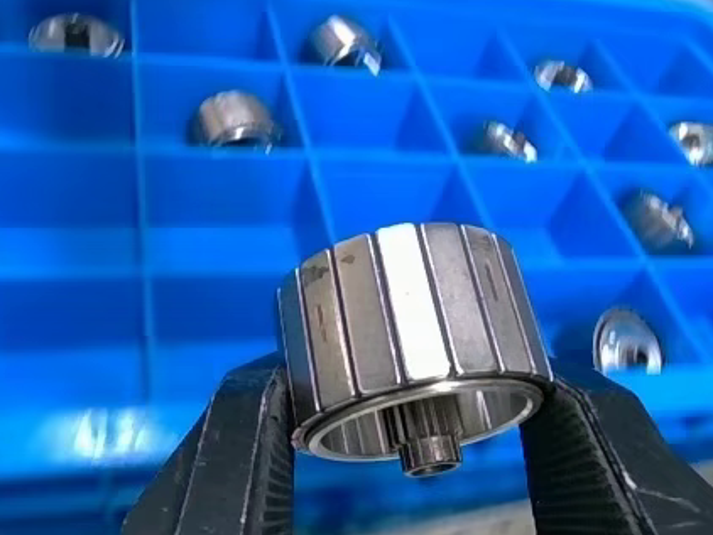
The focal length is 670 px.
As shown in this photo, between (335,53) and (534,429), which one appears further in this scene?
(335,53)

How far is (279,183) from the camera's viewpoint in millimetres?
215

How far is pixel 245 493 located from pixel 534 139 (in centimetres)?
23.1

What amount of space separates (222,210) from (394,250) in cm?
13.8

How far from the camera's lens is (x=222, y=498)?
6.4 cm

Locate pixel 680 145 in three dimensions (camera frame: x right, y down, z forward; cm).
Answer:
(13.2, -4.9, 28.3)

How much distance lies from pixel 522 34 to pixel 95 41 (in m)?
0.174

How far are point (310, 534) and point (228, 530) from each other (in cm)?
11.5

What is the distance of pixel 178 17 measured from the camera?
0.248m

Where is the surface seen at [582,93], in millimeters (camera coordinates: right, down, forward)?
(90, -69, 277)

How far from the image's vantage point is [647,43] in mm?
316

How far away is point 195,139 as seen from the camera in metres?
0.227

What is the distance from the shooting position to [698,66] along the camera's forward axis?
0.316m

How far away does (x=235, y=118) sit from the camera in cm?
22.0

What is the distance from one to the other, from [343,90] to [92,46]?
3.46 inches

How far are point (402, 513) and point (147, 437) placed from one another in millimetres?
85

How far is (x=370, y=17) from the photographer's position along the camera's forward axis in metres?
0.271

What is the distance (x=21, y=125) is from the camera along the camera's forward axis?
21.8cm

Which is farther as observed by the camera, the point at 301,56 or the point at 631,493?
the point at 301,56

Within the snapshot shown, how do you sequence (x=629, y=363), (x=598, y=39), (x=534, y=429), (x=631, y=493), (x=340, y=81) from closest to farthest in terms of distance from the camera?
1. (x=631, y=493)
2. (x=534, y=429)
3. (x=629, y=363)
4. (x=340, y=81)
5. (x=598, y=39)

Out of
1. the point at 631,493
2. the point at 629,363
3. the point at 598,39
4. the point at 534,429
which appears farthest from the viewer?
the point at 598,39

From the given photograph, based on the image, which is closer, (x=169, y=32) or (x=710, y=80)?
(x=169, y=32)

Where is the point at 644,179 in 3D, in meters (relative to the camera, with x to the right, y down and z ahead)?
(0.108, -0.033, 0.260)
